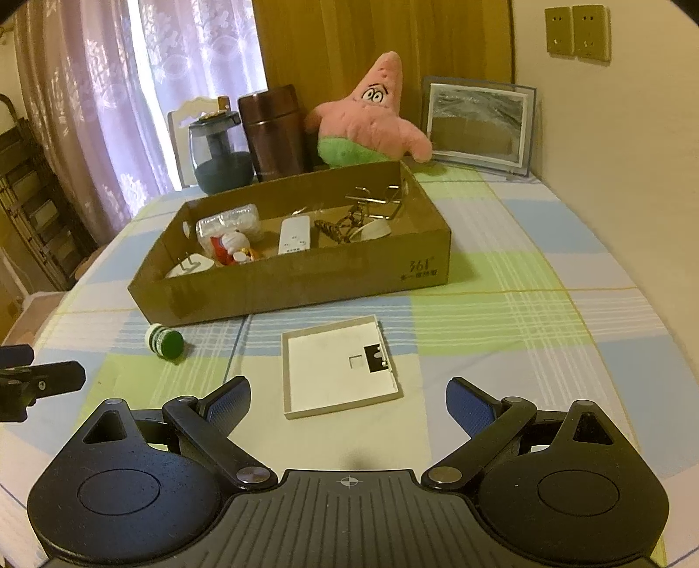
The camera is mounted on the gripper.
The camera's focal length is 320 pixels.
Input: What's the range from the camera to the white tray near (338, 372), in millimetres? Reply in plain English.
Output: 263 mm or so.
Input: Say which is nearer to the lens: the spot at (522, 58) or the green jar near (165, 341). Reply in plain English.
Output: the green jar near (165, 341)
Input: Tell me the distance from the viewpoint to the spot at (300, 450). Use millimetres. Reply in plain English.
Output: I'd say 216 mm.
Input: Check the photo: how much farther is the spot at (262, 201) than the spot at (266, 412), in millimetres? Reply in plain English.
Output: It's 215 mm farther away.
